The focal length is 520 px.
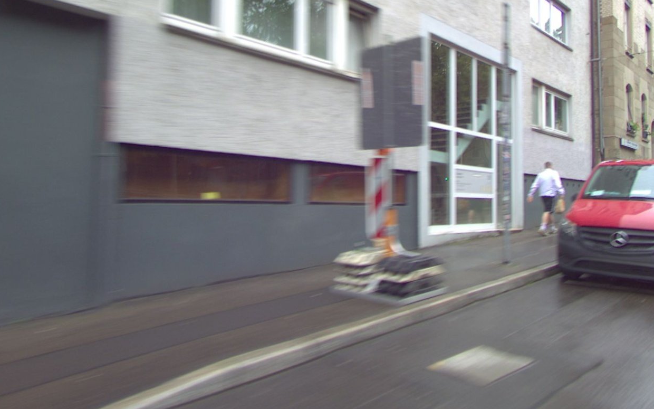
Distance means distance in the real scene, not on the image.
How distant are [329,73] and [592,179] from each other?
4567mm

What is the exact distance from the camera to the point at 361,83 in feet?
22.0

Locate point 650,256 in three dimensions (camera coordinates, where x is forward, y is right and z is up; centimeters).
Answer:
(708, 418, -64)

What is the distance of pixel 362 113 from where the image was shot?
6.68m

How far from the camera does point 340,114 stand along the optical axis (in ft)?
28.3

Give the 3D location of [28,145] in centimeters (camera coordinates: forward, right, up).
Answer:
(503, -298, 56)

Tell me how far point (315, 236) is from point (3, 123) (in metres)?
4.65

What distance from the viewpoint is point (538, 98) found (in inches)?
606

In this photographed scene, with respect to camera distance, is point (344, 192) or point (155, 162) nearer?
point (155, 162)

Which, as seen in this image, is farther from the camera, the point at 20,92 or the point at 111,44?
the point at 111,44

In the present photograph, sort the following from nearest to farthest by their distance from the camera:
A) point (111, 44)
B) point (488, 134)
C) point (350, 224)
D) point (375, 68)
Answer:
point (111, 44)
point (375, 68)
point (350, 224)
point (488, 134)

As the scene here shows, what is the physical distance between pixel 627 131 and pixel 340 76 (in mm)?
17615

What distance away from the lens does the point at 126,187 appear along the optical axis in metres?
6.42

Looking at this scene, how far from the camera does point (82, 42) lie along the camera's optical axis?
17.8 ft

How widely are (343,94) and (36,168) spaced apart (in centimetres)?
501

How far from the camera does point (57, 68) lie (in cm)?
524

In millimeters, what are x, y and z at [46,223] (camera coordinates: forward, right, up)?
(5215, -2870, -187)

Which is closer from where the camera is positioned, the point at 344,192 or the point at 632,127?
the point at 344,192

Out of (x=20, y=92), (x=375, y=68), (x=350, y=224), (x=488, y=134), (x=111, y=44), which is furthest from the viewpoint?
(x=488, y=134)

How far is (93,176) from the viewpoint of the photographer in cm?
553

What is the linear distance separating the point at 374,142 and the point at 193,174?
99.0 inches

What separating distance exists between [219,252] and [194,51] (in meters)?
2.54

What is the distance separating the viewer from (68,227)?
535 centimetres
